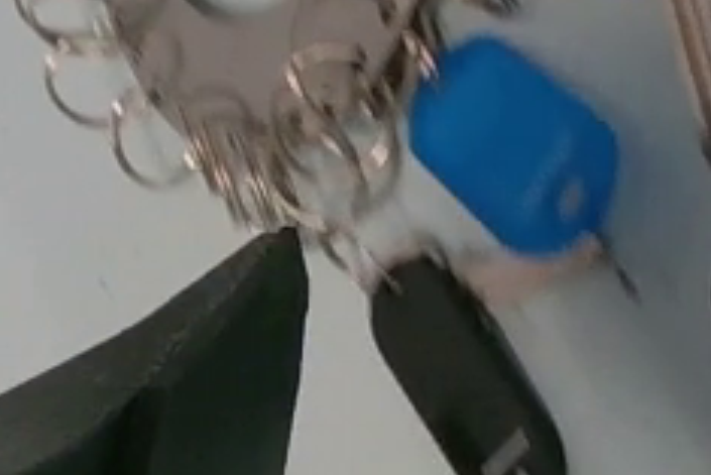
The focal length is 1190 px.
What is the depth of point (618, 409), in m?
0.175
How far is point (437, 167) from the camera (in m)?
0.185
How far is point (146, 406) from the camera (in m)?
0.092
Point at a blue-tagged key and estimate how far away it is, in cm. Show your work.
Location: (500, 131)
Edges: (463, 203), (572, 94)
Apparent size = √((572 − 463)² + (203 − 94)²) = 154 px
Real size ≈ 2.4 cm
Depth = focal length × real size ÷ apparent size = 1190 × 2.4 ÷ 154 = 18.5 cm
